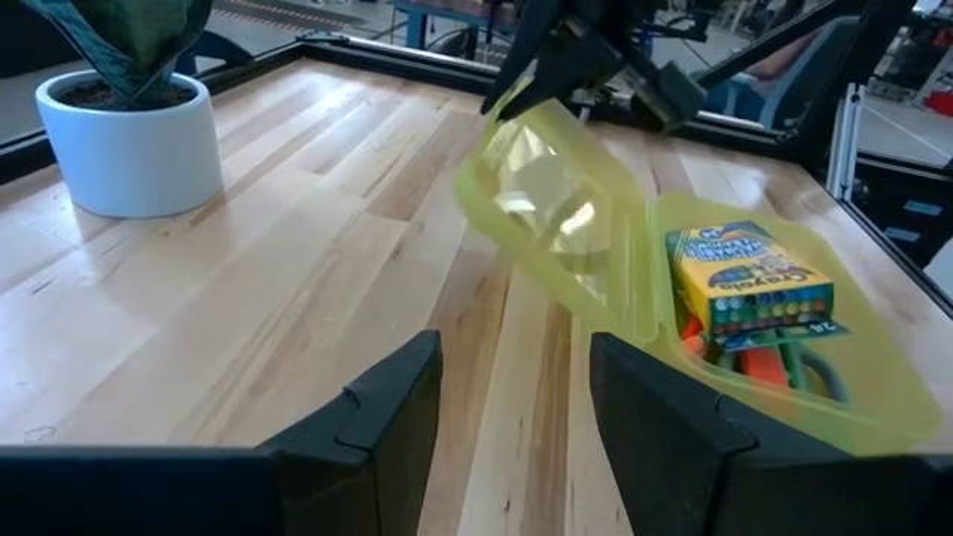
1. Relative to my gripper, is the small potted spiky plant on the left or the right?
Left
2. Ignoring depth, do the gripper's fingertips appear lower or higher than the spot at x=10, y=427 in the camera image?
Higher
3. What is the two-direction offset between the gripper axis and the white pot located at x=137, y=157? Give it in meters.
0.230 metres left, then 0.020 metres up
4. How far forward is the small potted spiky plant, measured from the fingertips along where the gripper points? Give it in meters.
Approx. 0.225 metres
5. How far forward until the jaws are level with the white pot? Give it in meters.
Approx. 0.214 metres
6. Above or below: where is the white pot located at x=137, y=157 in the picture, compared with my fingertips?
Above
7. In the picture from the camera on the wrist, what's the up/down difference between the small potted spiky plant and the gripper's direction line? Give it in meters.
0.048 metres up
